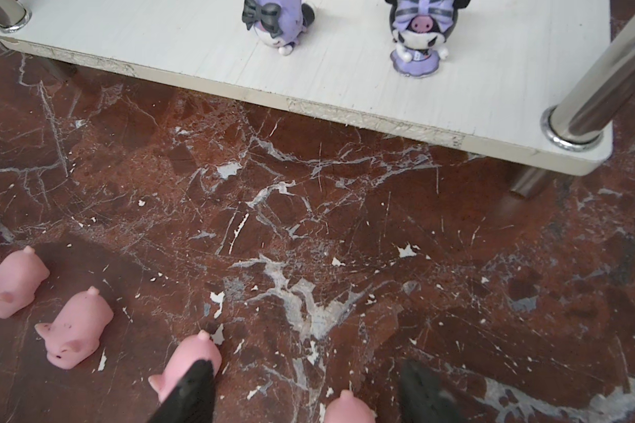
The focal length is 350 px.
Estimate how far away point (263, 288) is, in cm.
24.9
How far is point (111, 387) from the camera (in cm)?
23.4
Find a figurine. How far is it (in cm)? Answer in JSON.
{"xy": [425, 3], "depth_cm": 18.5}
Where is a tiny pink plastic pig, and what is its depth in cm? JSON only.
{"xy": [70, 334], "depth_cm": 22.9}
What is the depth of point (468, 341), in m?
0.216
